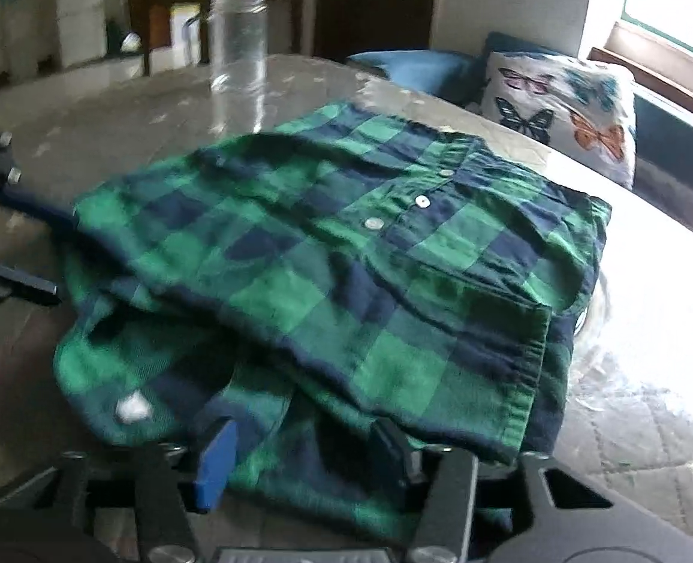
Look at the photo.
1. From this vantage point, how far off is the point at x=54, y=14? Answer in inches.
122.8 inches
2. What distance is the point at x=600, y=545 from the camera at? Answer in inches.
2.0 inches
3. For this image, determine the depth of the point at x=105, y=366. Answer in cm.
19.7 centimeters
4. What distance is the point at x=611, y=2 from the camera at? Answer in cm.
166.2 centimeters
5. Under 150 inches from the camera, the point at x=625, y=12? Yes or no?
yes
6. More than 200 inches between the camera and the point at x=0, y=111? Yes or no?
no
